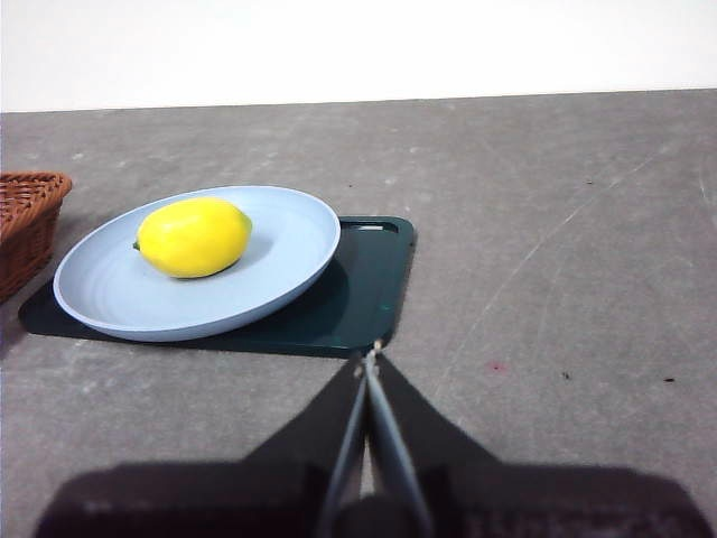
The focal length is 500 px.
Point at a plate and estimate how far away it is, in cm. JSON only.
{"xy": [105, 285], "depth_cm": 36.5}
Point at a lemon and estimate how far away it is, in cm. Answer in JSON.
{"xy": [193, 238], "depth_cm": 34.2}
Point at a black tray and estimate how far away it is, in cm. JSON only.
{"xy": [347, 311], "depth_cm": 33.2}
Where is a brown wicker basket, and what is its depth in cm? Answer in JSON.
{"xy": [26, 229], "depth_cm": 37.1}
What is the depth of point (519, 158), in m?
0.528
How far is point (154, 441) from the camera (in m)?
0.263
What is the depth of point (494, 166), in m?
0.517
